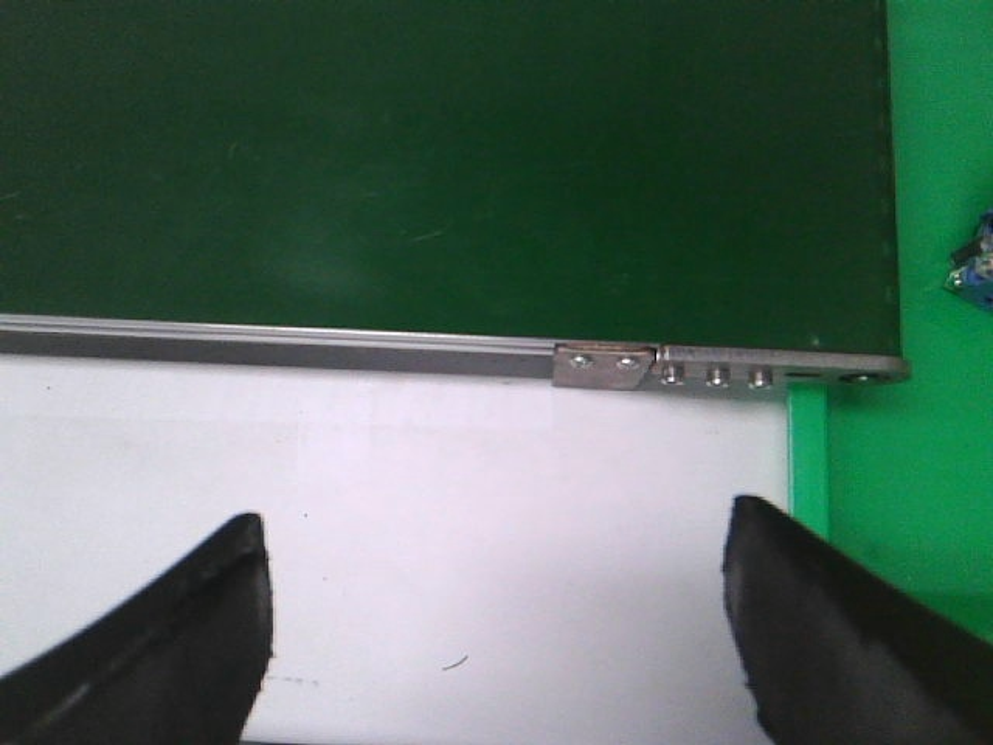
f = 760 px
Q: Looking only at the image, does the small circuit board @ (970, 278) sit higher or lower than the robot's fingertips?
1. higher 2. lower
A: 1
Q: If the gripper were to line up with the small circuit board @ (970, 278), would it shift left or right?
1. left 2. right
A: 2
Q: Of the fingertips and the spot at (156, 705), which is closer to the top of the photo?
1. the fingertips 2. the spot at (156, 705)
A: 1
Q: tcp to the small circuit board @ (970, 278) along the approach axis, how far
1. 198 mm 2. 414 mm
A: 1
